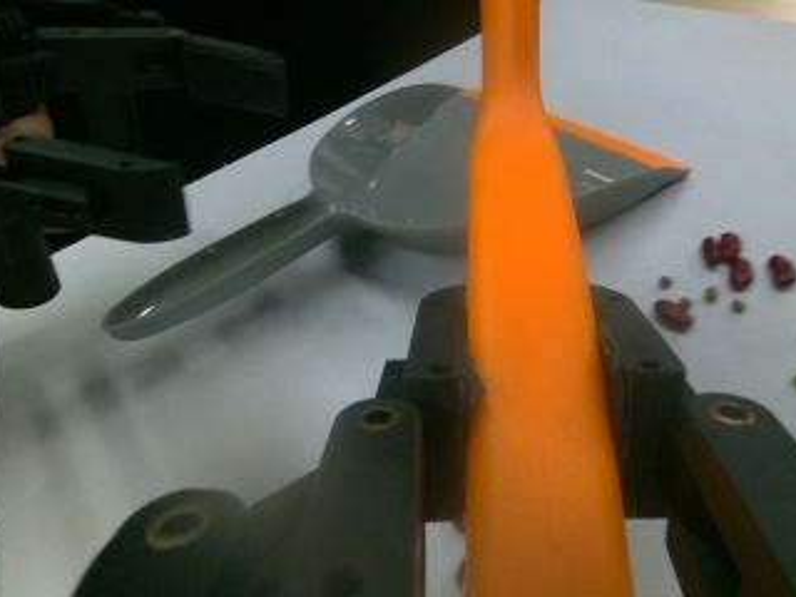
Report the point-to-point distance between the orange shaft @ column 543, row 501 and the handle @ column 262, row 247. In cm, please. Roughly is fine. 20 centimeters.
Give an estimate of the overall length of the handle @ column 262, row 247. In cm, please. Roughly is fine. 10 centimeters.
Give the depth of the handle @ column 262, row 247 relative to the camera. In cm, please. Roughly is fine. 24 centimeters.
